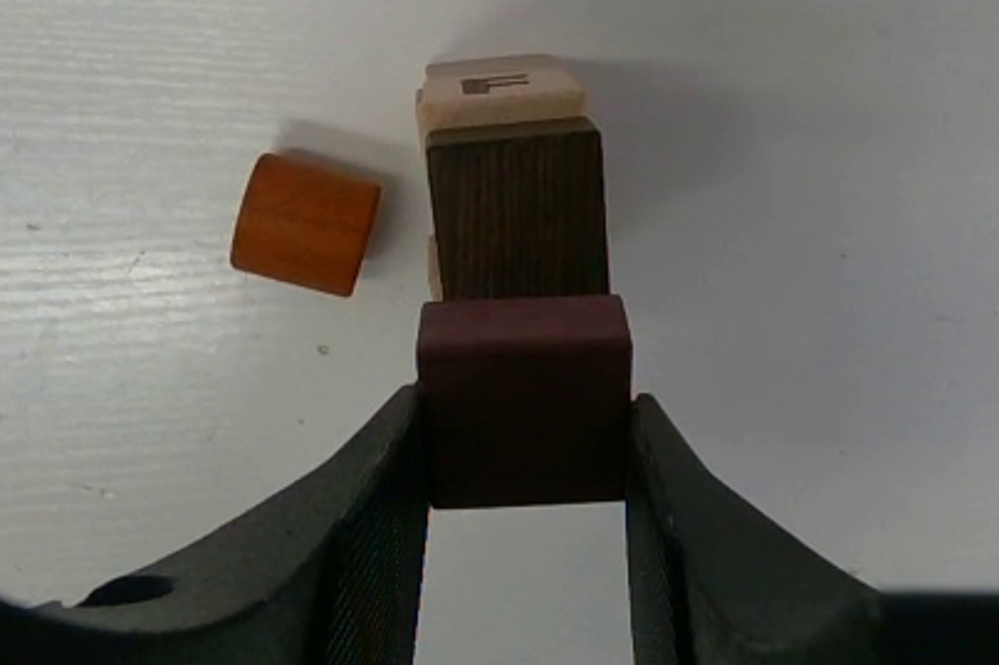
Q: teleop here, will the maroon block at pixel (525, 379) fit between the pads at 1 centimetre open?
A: No.
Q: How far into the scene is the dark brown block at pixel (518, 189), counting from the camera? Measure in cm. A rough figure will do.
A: 17 centimetres.
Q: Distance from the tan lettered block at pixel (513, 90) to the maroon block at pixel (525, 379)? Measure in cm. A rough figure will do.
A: 7 centimetres.
